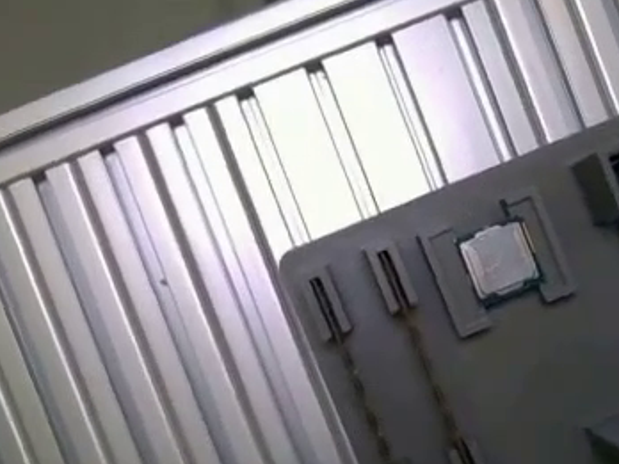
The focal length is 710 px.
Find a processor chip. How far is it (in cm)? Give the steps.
Location: (500, 262)
Edges: (488, 227), (511, 295)
Size in pixels = √((511 - 488)² + (295 - 227)²) = 72 px
True size ≈ 3.6 cm
Depth = focal length × true size / size in pixels = 710 × 3.6 / 72 = 35.5 cm
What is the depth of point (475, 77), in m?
0.368
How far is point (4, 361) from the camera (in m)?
0.377
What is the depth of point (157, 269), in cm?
37.6
